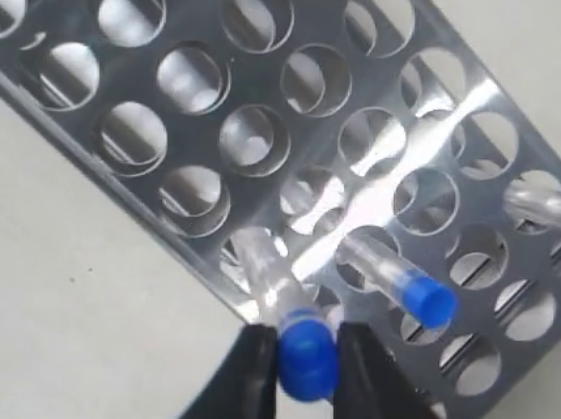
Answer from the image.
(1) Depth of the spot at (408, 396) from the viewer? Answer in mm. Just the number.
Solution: 90
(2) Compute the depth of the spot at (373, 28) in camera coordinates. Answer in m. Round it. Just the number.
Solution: 0.20
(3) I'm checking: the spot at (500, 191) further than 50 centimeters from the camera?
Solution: nope
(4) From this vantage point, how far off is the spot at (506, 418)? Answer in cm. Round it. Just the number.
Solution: 32
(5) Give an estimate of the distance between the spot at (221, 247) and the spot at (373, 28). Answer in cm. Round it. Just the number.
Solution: 8
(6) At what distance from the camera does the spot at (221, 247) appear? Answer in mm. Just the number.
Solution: 197
